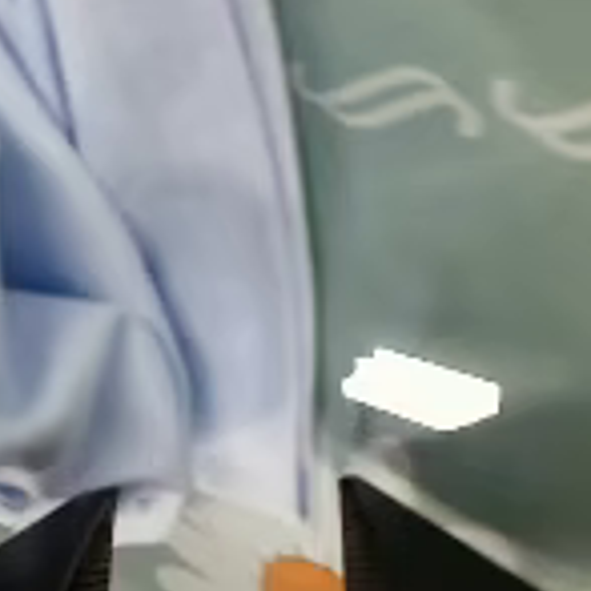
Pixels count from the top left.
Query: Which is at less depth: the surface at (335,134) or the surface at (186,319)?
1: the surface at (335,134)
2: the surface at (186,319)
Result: 1
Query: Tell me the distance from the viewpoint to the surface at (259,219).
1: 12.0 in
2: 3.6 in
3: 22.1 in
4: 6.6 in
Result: 4
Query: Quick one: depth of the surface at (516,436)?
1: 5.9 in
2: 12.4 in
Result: 1
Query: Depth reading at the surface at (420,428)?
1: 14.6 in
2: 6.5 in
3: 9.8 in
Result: 2
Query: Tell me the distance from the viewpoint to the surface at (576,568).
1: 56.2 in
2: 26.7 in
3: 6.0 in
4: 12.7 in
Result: 3
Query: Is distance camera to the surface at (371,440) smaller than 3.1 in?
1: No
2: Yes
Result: 1
